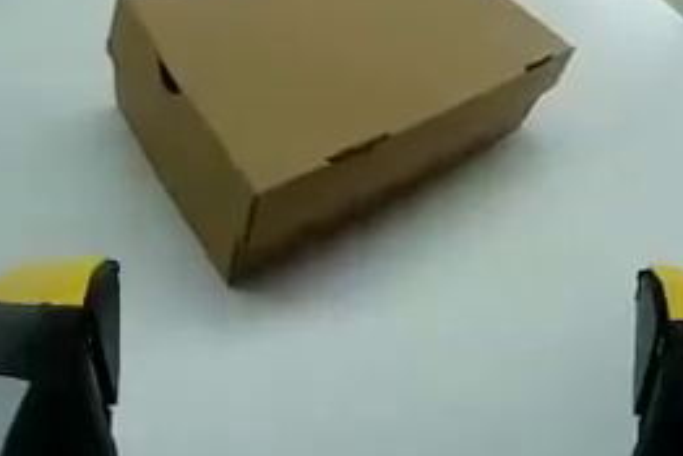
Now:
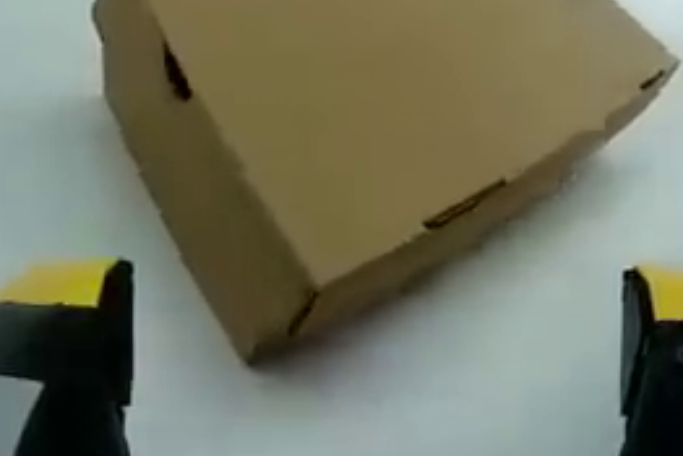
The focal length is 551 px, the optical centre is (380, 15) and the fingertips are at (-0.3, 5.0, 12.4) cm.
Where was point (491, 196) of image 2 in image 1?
[382, 146]
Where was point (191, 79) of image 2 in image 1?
[178, 79]
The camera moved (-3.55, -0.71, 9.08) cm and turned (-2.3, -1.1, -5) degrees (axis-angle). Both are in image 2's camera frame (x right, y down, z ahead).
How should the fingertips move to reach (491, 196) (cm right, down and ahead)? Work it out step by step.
Match in image 1: (382, 146)
Lens distortion: small
Without the rotation = (382, 146) rotated by (2.3, 1.1, 5) degrees = (382, 123)
Parallax in x = 382 - 491 = -109 px
Pixels from centre = 382 - 380 = 2 px
Depth = (focal length * move right - pixels from centre * move ahead) / parallax = (551 * (-3.55) - 2 * 9.08) / (-109) = (-1956.05 - 18.16) / (-109) = -1974.21 / (-109) = 18.1 cm
Right of the camera ~ 3.9 cm
Down from the camera ~ 6.3 cm
From the fingertips = (right, down, depth) - fingertips = (3.9, 6.3, 18.1) - (-0.3, 5.0, 12.4) = (4.2, 1.3, 5.7) cm
Between the fingers? no
